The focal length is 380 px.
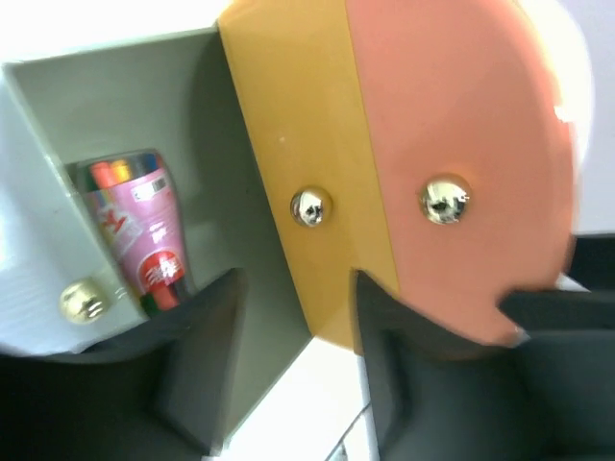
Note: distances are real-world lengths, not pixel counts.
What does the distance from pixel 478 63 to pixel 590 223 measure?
37.2 cm

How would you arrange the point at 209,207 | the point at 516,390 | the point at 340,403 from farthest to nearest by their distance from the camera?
the point at 340,403 > the point at 209,207 > the point at 516,390

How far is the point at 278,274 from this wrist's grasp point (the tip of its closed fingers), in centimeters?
11.2

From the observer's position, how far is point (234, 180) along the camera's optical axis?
23.2 centimetres

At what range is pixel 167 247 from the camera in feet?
0.683

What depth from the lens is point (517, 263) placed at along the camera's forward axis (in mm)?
164

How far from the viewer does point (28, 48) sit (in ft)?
0.708

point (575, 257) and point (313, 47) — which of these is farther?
point (575, 257)

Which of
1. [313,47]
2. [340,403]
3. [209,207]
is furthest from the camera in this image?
[340,403]

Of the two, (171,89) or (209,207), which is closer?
(171,89)

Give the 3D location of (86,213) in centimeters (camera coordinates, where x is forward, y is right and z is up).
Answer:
(19.7, -11.8, 0.9)

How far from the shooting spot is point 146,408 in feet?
0.204

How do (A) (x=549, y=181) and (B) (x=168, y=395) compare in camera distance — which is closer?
(B) (x=168, y=395)

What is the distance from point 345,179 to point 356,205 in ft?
0.048

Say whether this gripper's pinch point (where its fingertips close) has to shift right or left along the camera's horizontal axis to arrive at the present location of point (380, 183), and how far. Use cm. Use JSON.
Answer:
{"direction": "right", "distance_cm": 4.0}

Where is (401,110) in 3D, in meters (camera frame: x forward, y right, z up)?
(0.163, 0.039, 0.052)

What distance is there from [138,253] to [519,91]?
191mm

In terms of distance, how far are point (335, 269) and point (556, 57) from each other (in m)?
0.148

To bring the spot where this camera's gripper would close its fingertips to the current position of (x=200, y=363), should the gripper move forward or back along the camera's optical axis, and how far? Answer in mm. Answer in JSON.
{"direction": "back", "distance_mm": 58}

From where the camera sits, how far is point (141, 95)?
0.199 m

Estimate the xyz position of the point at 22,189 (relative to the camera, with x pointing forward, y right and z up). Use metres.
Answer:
(0.215, -0.167, 0.024)

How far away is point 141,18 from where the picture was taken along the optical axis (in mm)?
265

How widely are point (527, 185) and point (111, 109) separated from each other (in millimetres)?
202

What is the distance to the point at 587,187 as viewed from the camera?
40.2 centimetres

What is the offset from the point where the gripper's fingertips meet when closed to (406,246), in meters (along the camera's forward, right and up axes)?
(0.042, 0.055, 0.011)

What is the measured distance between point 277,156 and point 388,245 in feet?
0.264

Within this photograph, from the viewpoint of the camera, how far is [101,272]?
202 millimetres
